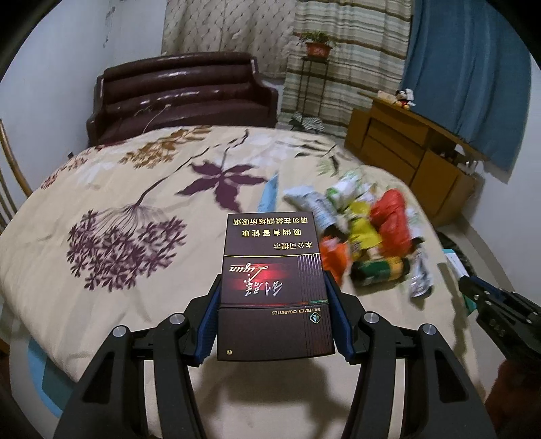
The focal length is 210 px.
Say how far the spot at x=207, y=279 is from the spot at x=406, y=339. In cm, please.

Roughly 15.2 centimetres.

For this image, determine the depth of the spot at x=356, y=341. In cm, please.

6.5 centimetres, roughly.

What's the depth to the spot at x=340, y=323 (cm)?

It's about 7.9 centimetres away.

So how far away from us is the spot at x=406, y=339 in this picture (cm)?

Estimated at 6.3 centimetres.

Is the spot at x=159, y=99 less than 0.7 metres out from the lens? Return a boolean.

False

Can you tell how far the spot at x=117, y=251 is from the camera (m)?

It's 0.168 metres away.

